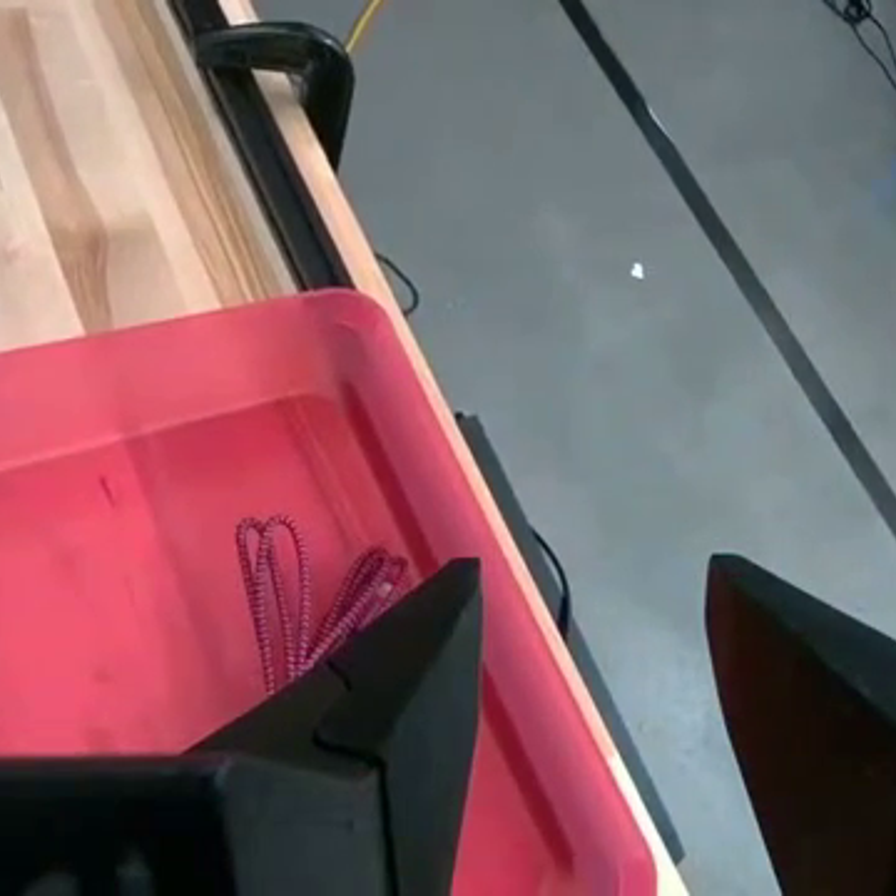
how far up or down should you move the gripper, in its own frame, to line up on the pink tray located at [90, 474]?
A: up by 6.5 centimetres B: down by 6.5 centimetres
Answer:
B: down by 6.5 centimetres
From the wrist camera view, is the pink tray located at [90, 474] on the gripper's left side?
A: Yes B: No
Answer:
A: Yes
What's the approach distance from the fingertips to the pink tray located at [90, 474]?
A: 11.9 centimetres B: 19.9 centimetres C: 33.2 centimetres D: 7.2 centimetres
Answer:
B: 19.9 centimetres
